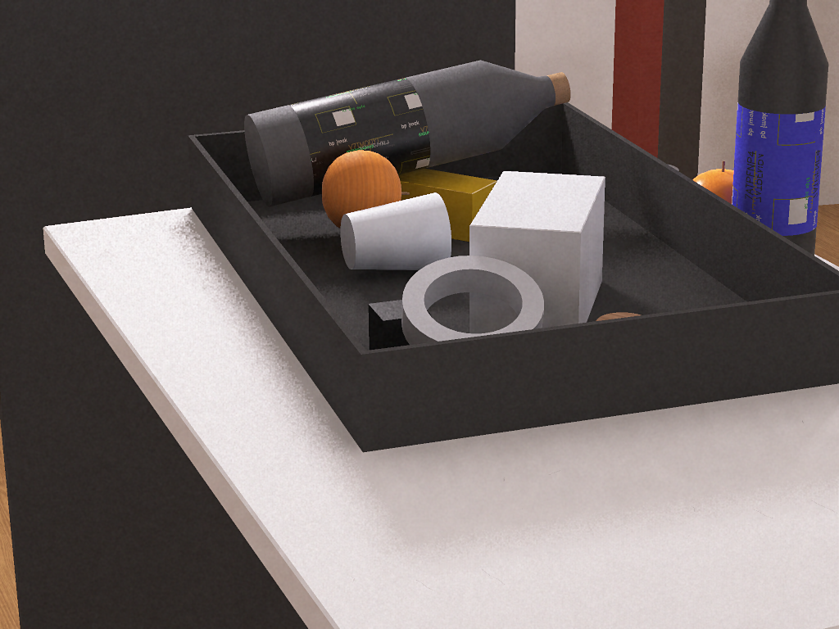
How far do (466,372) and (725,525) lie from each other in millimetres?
222

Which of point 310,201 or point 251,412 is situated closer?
point 251,412

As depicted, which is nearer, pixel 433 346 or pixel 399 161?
pixel 433 346

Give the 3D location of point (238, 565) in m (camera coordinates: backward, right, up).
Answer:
(-2.362, -0.230, -0.319)

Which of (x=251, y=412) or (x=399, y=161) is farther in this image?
(x=399, y=161)

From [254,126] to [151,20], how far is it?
43.6 centimetres

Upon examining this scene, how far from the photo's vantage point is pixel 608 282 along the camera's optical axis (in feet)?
5.350

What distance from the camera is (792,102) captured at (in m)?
1.589

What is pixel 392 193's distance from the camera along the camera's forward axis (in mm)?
1664

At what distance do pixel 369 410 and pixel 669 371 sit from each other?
232 millimetres

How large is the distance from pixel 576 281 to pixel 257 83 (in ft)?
2.589

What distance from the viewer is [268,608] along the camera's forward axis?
2401mm

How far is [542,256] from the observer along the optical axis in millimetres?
1472

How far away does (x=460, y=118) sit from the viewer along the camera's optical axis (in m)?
1.734

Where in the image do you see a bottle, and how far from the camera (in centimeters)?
[396,124], 171.8 centimeters

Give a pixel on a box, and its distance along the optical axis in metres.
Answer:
(541, 244), 1.469 metres

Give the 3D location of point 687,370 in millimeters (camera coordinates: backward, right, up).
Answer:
(-1378, 199, -42)

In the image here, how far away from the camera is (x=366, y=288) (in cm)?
162.1

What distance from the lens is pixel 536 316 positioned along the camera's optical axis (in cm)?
141.7
